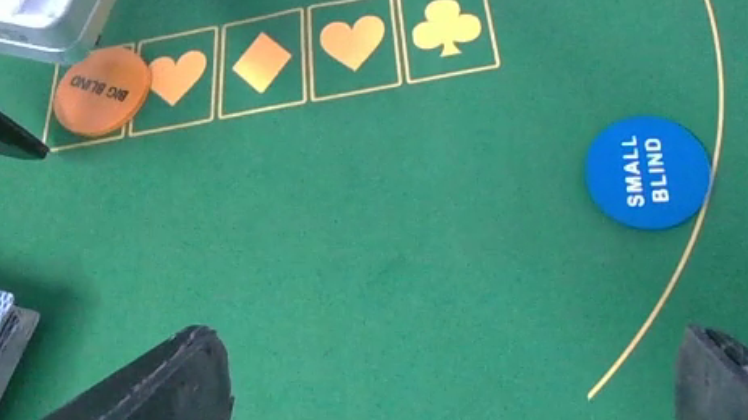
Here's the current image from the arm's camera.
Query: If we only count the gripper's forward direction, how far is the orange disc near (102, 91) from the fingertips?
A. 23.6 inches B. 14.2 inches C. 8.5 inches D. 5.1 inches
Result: C.
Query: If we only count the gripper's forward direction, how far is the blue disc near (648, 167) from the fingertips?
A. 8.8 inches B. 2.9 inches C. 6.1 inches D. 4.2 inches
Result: C.
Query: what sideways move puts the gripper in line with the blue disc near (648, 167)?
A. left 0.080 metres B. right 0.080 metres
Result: B.
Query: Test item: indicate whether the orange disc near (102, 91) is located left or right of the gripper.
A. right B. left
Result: B.
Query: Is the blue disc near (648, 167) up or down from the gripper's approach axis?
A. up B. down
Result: B.
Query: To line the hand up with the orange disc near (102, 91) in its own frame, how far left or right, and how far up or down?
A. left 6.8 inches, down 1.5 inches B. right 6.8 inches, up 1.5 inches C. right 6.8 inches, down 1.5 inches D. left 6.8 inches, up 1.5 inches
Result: A.
